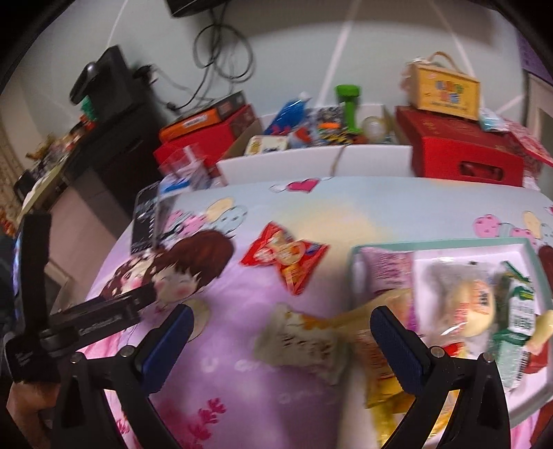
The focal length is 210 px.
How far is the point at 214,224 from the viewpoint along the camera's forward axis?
354mm

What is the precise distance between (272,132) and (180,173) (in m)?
0.288

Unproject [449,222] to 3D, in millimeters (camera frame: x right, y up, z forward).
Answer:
(242, 31, 232)

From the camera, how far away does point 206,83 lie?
0.543 metres

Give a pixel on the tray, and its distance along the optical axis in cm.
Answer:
(436, 244), 19.7 cm

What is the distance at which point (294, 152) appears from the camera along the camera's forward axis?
1.240 ft

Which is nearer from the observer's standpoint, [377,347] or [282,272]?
[377,347]

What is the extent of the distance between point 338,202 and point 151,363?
30.3cm

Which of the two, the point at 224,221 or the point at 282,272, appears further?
the point at 224,221

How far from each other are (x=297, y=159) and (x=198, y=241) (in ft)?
0.778

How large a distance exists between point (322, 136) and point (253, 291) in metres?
0.433

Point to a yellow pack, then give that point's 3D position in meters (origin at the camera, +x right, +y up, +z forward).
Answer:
[384, 376], at (0.076, -0.097, 0.119)

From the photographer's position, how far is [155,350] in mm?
65

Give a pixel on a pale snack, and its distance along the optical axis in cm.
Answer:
(301, 340), 18.4 cm

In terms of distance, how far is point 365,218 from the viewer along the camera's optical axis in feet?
0.911

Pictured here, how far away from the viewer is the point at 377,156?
0.336 metres

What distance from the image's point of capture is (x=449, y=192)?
0.872ft

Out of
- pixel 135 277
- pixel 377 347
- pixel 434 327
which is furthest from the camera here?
pixel 135 277

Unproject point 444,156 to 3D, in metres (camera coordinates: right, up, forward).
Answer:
(0.333, 0.178, 0.308)

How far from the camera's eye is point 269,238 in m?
0.258
